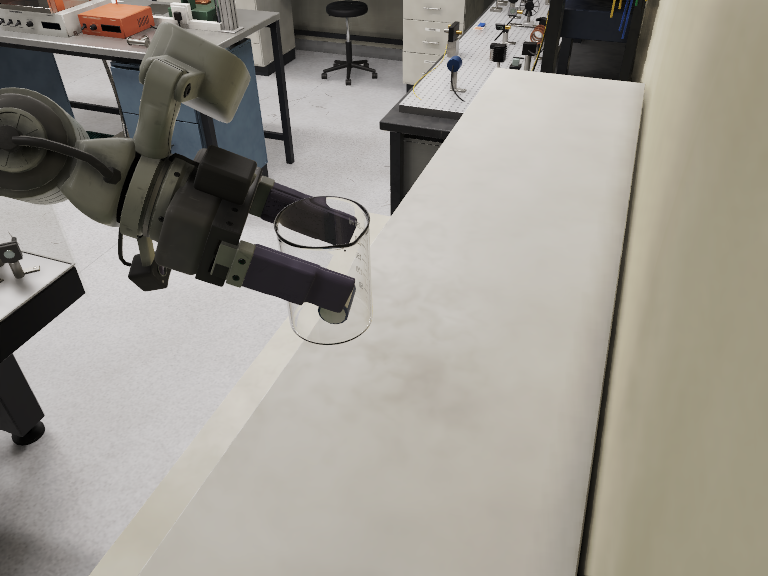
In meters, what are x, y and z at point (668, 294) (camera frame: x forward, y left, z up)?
(0.362, -0.165, -0.004)

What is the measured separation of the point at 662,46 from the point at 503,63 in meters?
1.661

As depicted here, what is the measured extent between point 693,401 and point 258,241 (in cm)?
313.7

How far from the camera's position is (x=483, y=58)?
8.793ft

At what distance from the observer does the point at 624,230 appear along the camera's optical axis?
0.852 m

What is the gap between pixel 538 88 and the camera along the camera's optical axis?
1277 mm

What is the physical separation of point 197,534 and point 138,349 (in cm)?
229.8

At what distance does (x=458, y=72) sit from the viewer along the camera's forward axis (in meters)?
2.545

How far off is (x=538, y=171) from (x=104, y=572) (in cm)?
90.2

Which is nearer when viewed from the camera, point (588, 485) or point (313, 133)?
point (588, 485)

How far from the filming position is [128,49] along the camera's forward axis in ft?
9.673

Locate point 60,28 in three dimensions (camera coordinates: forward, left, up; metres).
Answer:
(3.092, 1.604, 1.287)

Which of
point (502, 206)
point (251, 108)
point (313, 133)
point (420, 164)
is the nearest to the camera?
point (502, 206)

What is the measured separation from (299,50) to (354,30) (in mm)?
599

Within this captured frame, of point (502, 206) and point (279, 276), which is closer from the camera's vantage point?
point (279, 276)

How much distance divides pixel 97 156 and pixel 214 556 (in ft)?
1.024

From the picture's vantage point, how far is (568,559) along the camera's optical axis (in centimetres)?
48.3

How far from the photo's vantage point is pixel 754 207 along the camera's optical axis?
8.31 inches

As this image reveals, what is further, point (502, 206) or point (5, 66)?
point (5, 66)

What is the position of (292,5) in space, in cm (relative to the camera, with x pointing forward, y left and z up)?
(559.7, 82.2, 253.7)

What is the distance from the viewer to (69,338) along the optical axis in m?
2.685

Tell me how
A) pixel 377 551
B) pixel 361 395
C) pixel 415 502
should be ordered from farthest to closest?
pixel 361 395 > pixel 415 502 > pixel 377 551

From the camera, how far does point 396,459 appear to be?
1.833 feet
